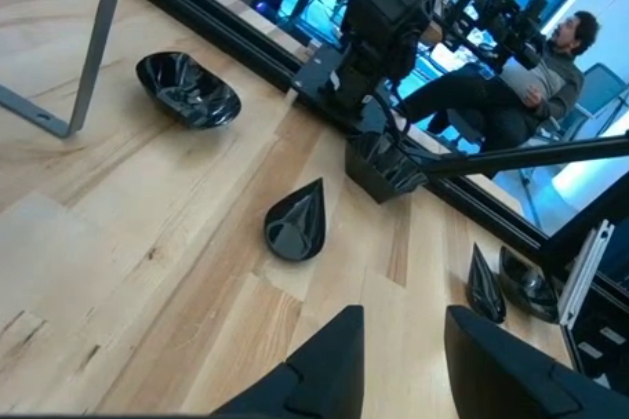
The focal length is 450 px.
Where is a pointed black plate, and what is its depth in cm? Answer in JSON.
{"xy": [295, 225], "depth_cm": 34.9}
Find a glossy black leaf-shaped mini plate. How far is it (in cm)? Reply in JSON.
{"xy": [196, 97], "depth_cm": 38.1}
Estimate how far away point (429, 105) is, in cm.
269.6
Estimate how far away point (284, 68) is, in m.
0.53
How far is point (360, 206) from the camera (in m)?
0.46
